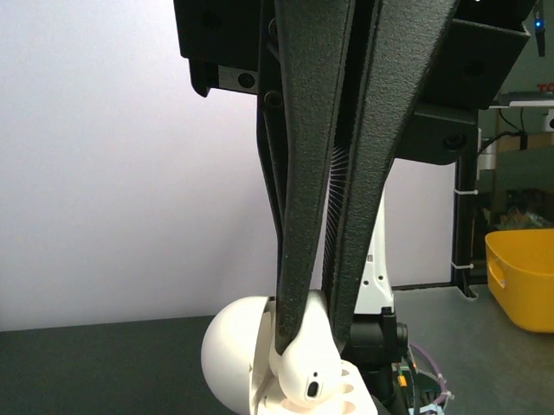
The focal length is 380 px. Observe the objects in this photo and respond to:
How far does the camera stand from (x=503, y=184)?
2.45 metres

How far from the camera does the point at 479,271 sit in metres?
0.75

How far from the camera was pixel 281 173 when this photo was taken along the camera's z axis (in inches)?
4.09

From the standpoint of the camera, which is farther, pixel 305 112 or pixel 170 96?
pixel 170 96

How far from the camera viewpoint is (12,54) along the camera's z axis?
697mm

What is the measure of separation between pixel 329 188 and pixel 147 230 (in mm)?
736

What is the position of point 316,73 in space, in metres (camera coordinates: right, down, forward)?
(0.008, -0.026, 0.073)

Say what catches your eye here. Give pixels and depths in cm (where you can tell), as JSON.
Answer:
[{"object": "charging case", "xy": [235, 355]}, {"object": "stemmed earbud", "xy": [306, 381], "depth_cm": 6.8}]

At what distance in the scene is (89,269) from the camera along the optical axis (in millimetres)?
790

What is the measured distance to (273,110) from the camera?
0.358 feet

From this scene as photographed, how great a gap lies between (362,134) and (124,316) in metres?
0.84

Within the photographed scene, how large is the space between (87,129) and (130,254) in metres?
0.25

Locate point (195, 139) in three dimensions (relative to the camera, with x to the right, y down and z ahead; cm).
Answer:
(-15.0, -12.6, 72.0)

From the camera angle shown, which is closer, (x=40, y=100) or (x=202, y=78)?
(x=202, y=78)

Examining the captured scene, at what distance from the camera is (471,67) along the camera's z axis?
0.11 meters

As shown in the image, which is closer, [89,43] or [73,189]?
[89,43]

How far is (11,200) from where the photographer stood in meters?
0.77

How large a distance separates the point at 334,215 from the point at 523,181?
9.523 ft
